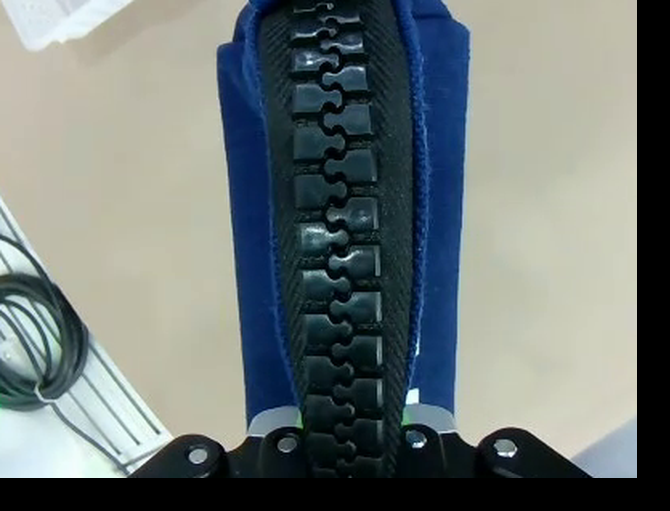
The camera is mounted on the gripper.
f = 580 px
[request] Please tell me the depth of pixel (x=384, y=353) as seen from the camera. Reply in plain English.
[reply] The depth is 9.9 centimetres.
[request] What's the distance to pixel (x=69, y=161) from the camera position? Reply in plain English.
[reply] About 40.1 centimetres from the camera.
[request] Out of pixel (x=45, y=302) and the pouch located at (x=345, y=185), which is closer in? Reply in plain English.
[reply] That would be the pouch located at (x=345, y=185).
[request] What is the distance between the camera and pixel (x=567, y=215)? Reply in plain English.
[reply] Its depth is about 41.8 centimetres.
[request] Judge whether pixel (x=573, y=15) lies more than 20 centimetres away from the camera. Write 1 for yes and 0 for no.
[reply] 1
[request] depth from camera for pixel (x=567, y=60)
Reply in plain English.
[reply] 38.9 centimetres, roughly.
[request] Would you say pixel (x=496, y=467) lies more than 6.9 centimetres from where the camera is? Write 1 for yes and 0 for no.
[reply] 1
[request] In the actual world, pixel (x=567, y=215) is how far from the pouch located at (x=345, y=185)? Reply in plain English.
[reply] I get 37.3 centimetres.
